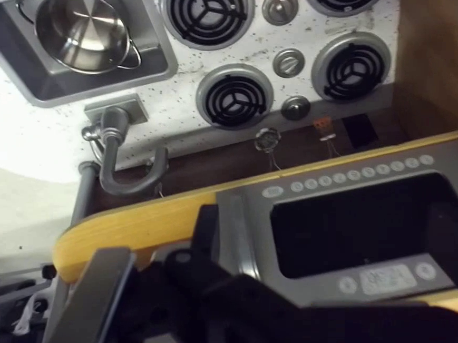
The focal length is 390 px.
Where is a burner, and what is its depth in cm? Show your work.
Position in the image: (207, 8)
Endpoints: (165, 16), (252, 16)
Apparent size = 252 − 165 = 87 px
True size ≈ 11.9 cm
Distance = focal length × true size ÷ apparent size = 390 × 11.9 ÷ 87 = 53.3 cm
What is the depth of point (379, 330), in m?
0.087
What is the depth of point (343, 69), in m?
0.586
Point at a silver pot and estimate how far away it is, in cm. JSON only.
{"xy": [81, 28], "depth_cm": 55.2}
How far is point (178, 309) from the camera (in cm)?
11.7
